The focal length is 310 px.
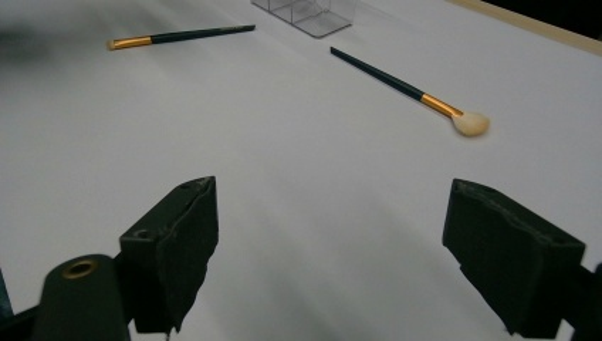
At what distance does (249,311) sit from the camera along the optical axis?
0.154 metres

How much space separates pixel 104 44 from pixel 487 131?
0.377m

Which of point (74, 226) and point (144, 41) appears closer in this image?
point (74, 226)

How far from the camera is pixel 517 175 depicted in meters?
0.211

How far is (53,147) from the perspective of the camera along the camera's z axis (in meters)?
0.228

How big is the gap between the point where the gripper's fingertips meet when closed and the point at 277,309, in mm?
79

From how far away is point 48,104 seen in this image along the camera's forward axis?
260 mm

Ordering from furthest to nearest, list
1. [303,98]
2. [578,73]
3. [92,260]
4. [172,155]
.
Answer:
[578,73] → [303,98] → [172,155] → [92,260]

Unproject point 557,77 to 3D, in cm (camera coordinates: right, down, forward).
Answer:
(24.1, -8.7, 28.7)

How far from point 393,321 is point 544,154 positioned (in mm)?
174

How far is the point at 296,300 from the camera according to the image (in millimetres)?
158

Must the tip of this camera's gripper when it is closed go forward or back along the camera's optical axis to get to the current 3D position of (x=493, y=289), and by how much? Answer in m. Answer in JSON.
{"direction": "back", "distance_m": 0.034}

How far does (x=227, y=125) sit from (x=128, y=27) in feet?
0.702

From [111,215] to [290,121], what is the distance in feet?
0.458

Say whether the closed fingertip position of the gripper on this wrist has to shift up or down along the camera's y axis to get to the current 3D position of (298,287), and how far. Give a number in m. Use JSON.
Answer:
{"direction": "down", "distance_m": 0.055}

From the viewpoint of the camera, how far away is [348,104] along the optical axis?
0.850 feet

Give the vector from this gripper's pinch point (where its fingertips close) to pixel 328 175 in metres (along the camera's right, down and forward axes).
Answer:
(0.010, -0.003, 0.099)

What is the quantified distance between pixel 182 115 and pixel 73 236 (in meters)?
0.115

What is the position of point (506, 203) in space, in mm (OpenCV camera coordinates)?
(53, 9, 79)

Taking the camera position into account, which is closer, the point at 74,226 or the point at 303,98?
the point at 74,226

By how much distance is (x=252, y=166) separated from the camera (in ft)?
0.708

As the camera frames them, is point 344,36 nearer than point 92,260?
No

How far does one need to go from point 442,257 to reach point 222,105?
197mm

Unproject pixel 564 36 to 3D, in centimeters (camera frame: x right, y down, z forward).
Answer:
(32.7, -16.7, 38.1)

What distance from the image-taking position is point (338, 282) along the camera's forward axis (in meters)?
0.164

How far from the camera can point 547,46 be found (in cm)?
32.5

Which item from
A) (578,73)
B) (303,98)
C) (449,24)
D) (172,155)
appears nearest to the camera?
(172,155)
